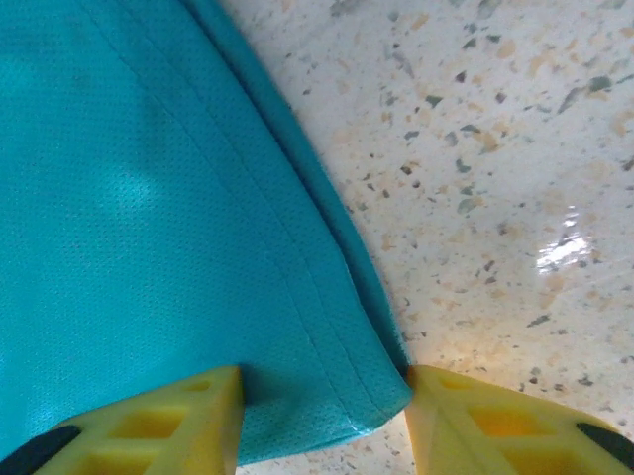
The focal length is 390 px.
> I'd like the distance from the camera to the spot at column 496, row 424. (Unit: inches)
2.8
> I'd like the distance from the camera to the spot at column 120, row 315. (Unit: inches)
4.1
> I'd like the distance from the camera to the spot at column 135, row 320. (Unit: inches)
4.1
> I'd like the distance from the camera to the spot at column 52, row 188. (Unit: inches)
3.8
> I'd like the distance from the camera to the spot at column 163, row 142. (Unit: inches)
3.3
> I'd like the distance from the camera to the spot at column 401, row 337. (Unit: inches)
3.5
